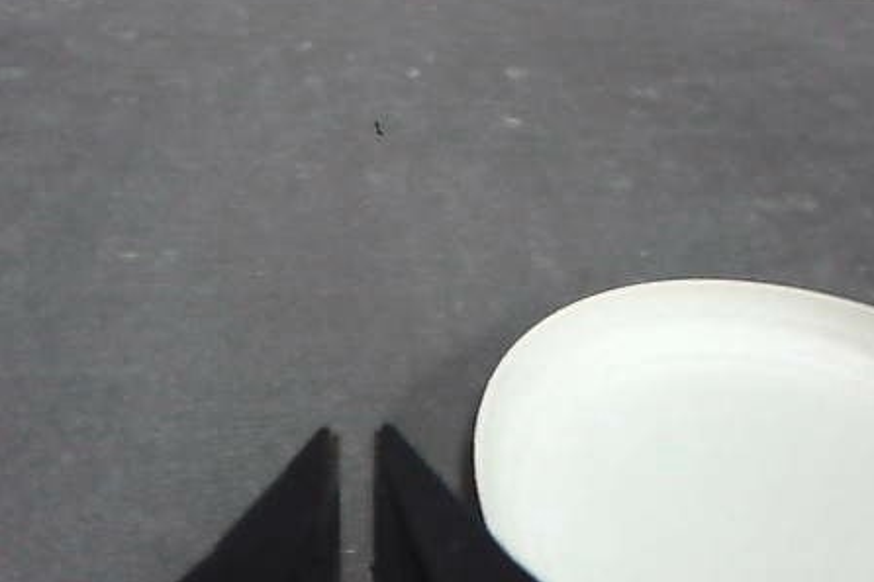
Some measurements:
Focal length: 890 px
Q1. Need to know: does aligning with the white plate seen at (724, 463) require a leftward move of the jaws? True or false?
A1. false

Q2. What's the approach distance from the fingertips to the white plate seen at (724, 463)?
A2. 14.0 cm

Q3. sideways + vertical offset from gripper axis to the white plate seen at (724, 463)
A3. 11.7 cm right, then 9.8 cm down

